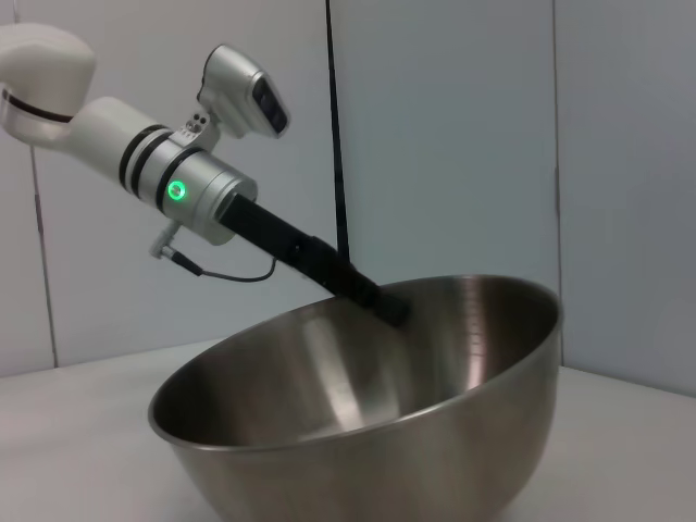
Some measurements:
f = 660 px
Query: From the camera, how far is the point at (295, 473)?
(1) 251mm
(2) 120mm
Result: 1
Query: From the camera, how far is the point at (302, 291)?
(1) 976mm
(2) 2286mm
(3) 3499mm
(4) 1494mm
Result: 1
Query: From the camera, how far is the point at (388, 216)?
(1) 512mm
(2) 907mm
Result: 2
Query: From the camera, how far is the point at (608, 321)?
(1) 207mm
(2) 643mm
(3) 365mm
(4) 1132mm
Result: 2
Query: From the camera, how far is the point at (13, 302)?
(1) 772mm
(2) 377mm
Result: 1
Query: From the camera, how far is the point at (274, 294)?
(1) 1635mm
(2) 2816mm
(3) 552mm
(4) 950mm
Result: 4
